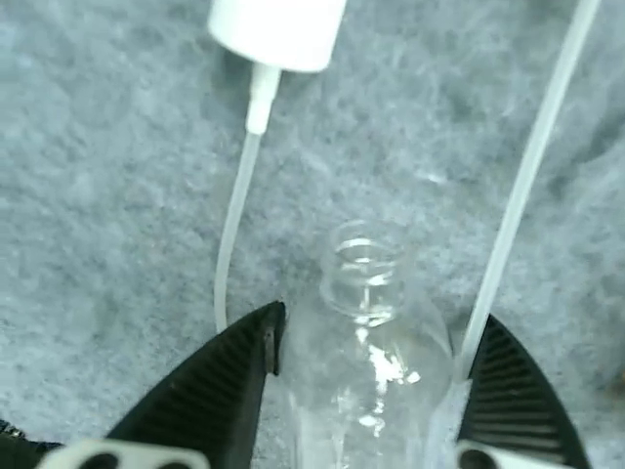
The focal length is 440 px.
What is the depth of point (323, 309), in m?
0.116
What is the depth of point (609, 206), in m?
0.104
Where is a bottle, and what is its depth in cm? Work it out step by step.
Position in the image: (365, 352)
Opposite edges: (282, 344), (448, 344)
Span in pixels = 448 - 282 = 166 px
Actual span ≈ 4.4 cm
Distance = focal length * actual span / span in pixels = 440 * 4.4 / 166 = 11.7 cm
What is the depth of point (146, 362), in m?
0.145
